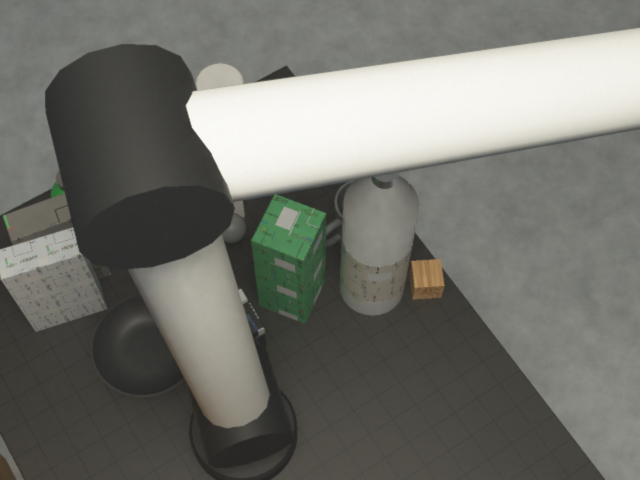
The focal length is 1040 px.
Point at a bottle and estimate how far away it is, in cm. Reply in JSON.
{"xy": [377, 242], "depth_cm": 119.3}
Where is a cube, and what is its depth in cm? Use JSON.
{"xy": [426, 279], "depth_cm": 137.2}
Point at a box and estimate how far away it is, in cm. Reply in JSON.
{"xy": [51, 280], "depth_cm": 127.1}
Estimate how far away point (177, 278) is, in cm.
77.5
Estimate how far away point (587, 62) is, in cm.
75.8
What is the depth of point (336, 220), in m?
1.375
